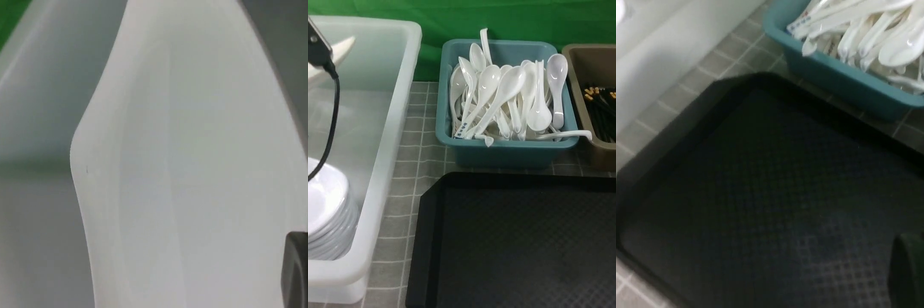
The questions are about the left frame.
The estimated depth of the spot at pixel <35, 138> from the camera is 0.405 meters.
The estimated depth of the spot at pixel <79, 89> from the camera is 0.382 meters.
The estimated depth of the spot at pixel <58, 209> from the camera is 0.423 meters.
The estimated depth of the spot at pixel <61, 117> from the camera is 0.399 meters.
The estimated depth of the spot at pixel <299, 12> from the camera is 0.323 meters.
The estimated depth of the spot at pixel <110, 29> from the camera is 0.348 meters.
